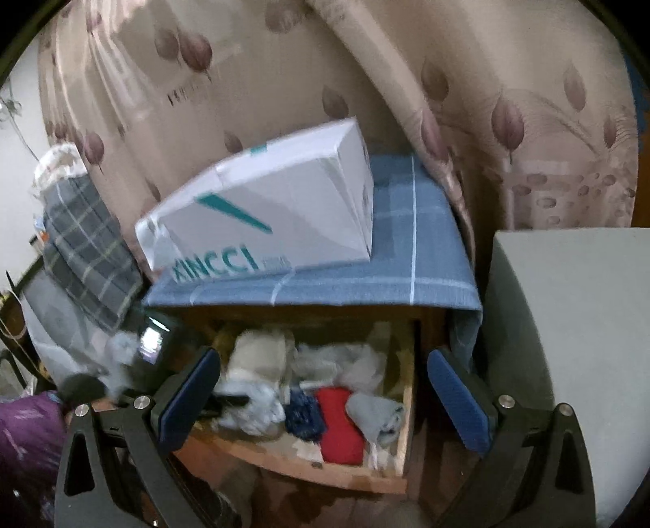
Is the surface at (527,353) less than 10 cm out from the lens? True or false? false
camera to the surface at (201,242) distance pls
Report lengths in cm. 26.7 cm
the depth at the surface at (256,128), in cm? 51.2 cm
Which is at less depth: the surface at (236,412) or the surface at (352,179)? the surface at (352,179)
How far back from the lens is the surface at (266,412), in cm? 29.8 cm
how far away is the surface at (124,316) from the camera in this shot
Report lengths in cm. 78.4 cm
